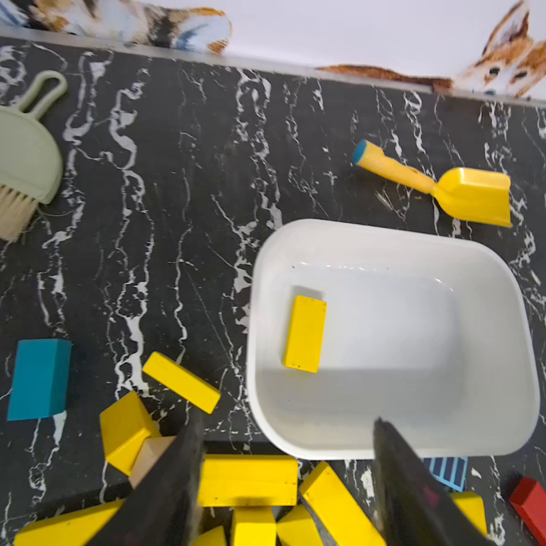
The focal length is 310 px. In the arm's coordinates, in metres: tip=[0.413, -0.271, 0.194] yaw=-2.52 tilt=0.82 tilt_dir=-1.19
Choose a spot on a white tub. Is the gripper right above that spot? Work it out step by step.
White tub: at (524, 331)
Spot straight below the gripper: (236, 398)
Gap right in the picture ≈ 0.233 m
Gap up in the picture ≈ 0.051 m
Picture right, in the arm's axes = (cos(yaw), sin(yaw)) = (cos(-2.52), sin(-2.52)) = (-0.813, -0.582)
Picture up, in the arm's axes = (-sin(yaw), cos(yaw)) = (0.582, -0.813)
Move = gap right × picture right + gap up × picture up = 0.233 × (-0.813, -0.582) + 0.051 × (0.582, -0.813) = (-0.160, -0.177) m
New position = tip + move = (0.413, -0.271) + (-0.160, -0.177) = (0.253, -0.448) m
Length of the move = √((-0.160)² + (-0.177)²) = 0.239 m
Lined up (within 0.02 m)? 0.239 ≥ 0.02, so no
